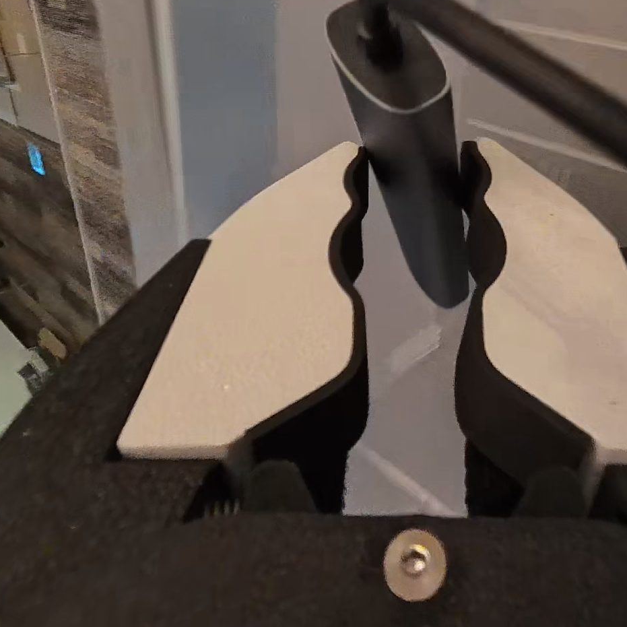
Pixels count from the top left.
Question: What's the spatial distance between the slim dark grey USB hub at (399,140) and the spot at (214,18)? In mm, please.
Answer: The distance is about 50 mm.

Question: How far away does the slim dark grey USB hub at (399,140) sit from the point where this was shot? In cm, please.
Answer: That's 8.9 cm.

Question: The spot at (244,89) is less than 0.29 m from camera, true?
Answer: yep

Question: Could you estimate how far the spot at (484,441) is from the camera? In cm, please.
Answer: I'd estimate 8.0 cm.

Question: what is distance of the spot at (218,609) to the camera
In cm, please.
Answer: Looks like 5.6 cm.

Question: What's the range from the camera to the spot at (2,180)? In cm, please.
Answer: The spot at (2,180) sits about 349.2 cm away.

